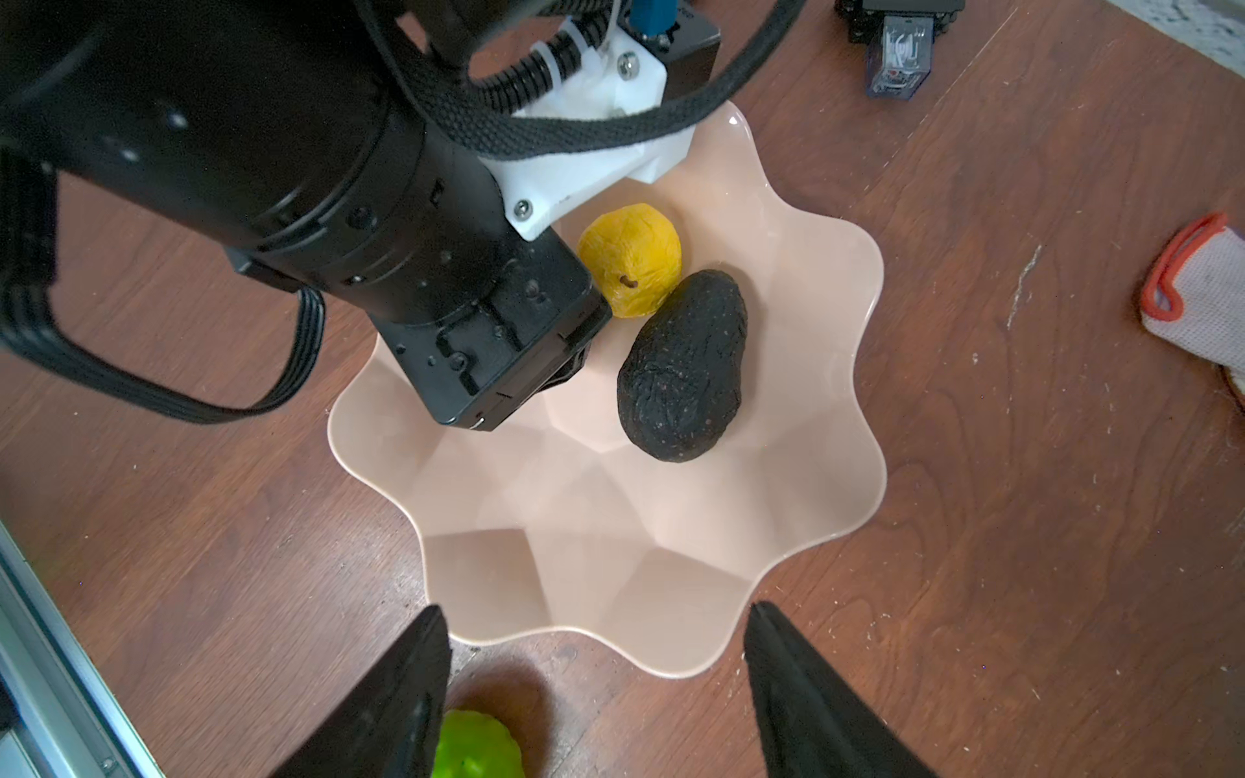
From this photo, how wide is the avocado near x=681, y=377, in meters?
Approximately 0.054 meters.
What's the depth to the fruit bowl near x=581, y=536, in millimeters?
The fruit bowl near x=581, y=536 sits about 219 millimeters away.
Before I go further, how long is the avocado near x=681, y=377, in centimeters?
Estimated 8.8 centimeters.
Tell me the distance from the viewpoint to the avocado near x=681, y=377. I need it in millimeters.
Its depth is about 197 millimeters.
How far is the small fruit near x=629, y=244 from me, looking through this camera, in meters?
Roughly 0.218 meters from the viewpoint.
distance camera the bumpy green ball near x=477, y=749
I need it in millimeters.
Maybe 199 millimeters.
